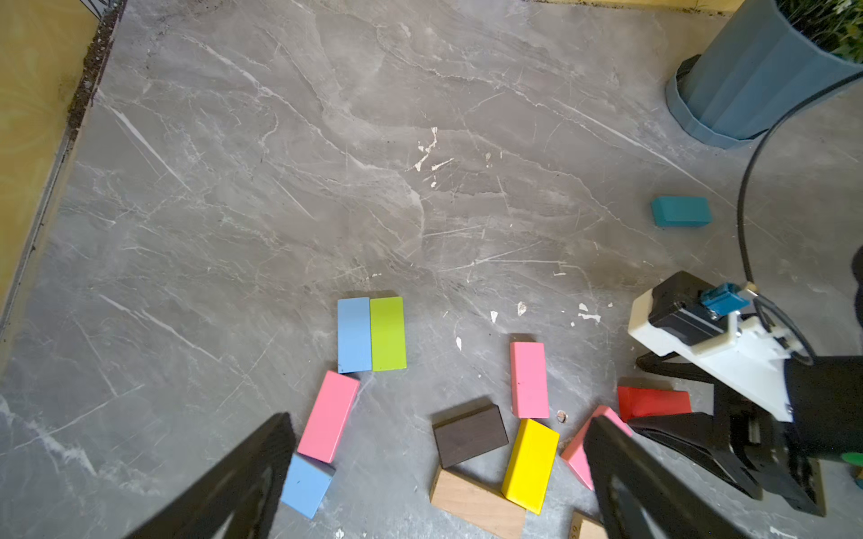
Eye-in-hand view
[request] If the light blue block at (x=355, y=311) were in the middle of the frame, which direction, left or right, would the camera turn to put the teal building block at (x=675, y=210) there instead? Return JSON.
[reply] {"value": "right"}
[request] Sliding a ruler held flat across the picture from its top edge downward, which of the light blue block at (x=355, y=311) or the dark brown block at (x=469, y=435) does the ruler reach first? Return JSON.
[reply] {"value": "the light blue block"}
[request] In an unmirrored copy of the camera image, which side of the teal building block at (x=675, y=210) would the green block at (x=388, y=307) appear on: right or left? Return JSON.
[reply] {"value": "left"}
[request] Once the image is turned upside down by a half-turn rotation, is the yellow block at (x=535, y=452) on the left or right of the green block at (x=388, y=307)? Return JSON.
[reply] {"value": "left"}
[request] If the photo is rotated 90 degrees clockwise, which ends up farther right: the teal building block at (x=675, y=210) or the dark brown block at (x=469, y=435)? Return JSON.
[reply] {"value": "the teal building block"}
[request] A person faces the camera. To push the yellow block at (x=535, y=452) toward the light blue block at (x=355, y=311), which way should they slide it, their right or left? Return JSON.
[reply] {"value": "right"}
